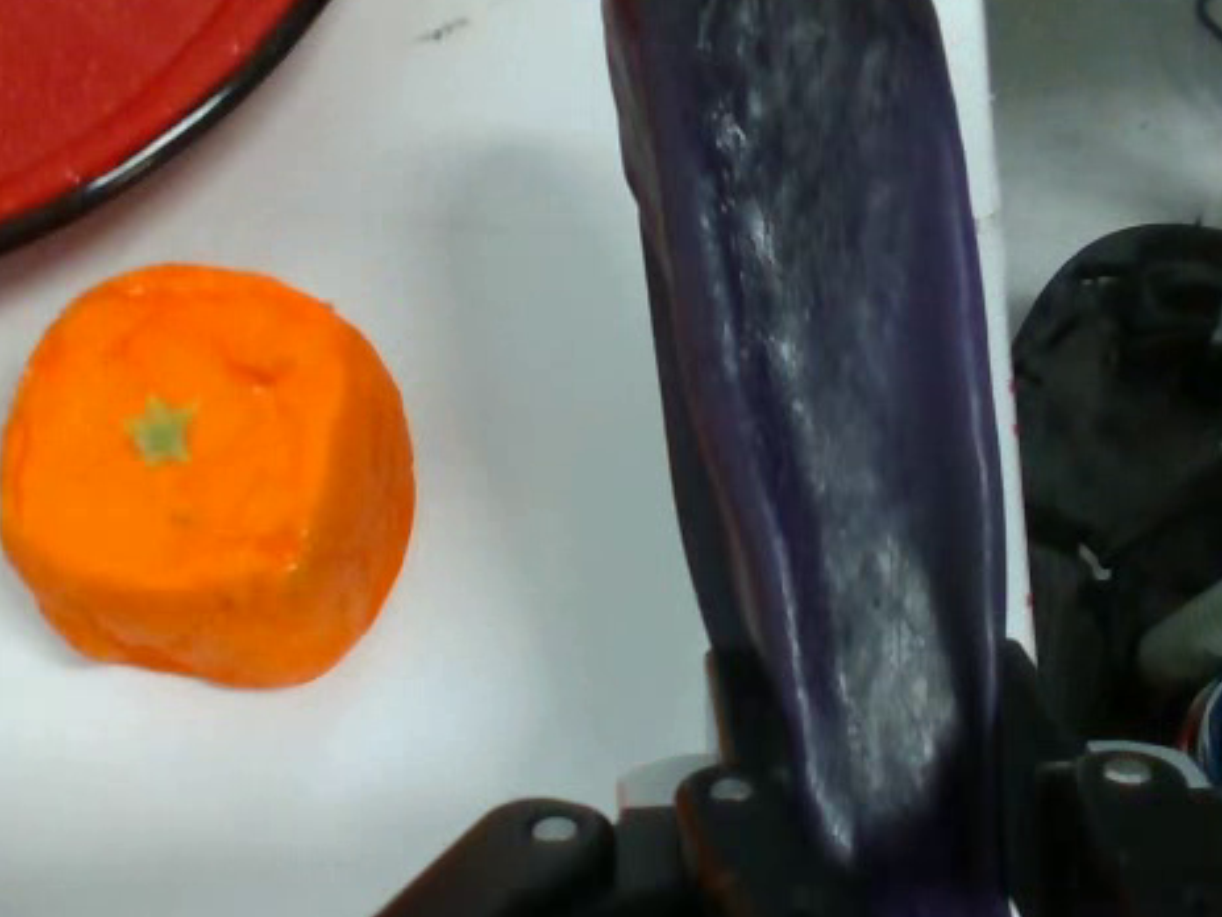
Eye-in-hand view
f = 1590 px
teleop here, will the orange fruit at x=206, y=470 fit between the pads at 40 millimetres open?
No.
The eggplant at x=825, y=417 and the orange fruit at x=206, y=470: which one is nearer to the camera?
The eggplant.
